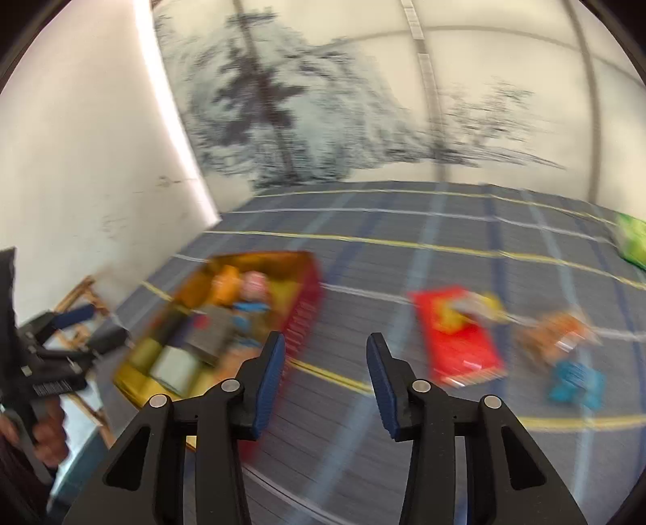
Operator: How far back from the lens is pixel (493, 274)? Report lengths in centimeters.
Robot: 24.8 cm
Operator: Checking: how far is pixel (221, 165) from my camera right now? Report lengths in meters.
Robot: 0.904 m
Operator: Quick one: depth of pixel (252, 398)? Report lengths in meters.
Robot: 0.071 m
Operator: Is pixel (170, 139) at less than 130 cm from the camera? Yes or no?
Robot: yes
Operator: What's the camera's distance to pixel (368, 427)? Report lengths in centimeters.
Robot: 16.1 cm
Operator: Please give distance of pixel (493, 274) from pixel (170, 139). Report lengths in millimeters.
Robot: 1278 mm
